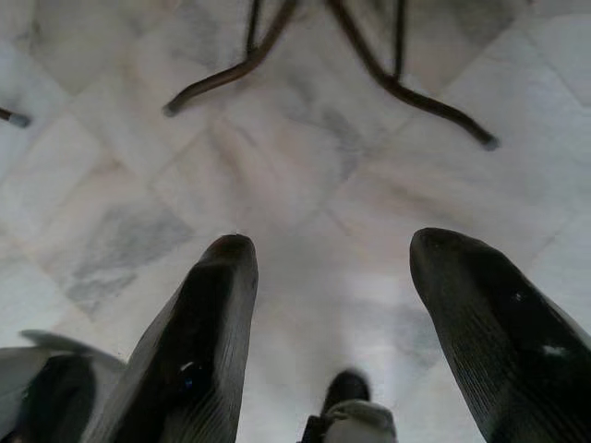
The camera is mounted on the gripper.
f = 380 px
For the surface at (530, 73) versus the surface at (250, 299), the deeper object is the surface at (530, 73).
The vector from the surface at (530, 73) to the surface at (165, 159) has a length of 30.6 inches.
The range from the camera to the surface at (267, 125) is 29.3 inches.
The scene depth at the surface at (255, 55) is 22.4 inches.
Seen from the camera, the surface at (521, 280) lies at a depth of 2.7 inches.
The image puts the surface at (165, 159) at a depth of 29.7 inches.
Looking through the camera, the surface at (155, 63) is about 32.3 inches away.
